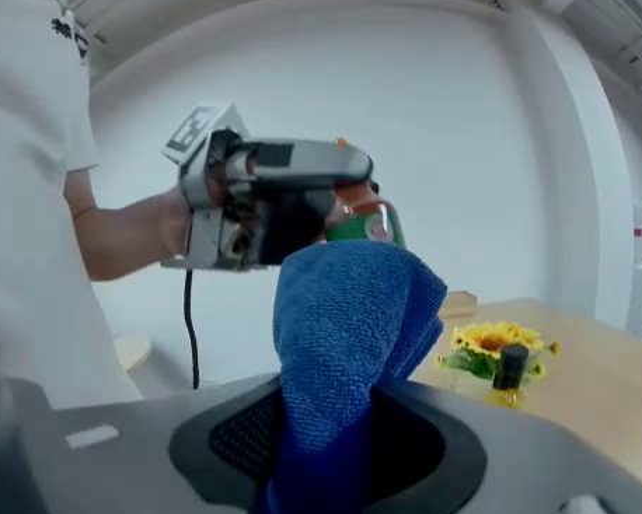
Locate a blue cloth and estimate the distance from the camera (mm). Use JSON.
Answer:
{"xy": [341, 380], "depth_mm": 72}

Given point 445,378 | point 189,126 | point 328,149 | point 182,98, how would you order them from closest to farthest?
1. point 328,149
2. point 189,126
3. point 445,378
4. point 182,98

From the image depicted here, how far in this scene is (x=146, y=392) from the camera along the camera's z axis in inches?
36.08

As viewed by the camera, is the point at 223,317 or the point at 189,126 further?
the point at 223,317

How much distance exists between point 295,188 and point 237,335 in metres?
0.917

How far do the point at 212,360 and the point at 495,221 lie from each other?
1510 mm

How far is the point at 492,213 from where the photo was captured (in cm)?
82.1

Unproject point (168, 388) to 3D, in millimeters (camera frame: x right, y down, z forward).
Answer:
(-845, 706, 897)

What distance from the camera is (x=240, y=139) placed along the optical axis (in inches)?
5.86

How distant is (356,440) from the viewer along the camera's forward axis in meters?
0.069

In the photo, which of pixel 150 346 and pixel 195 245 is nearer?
pixel 195 245

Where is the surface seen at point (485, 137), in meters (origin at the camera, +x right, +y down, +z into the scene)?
(0.795, -0.599, 0.805)

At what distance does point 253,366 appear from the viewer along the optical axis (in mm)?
874

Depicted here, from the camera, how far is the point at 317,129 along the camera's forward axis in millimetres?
875

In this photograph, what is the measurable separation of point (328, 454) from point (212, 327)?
0.991m

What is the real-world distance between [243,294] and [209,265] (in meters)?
0.766

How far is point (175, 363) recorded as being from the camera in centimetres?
88.3

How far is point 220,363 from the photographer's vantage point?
2.925 feet
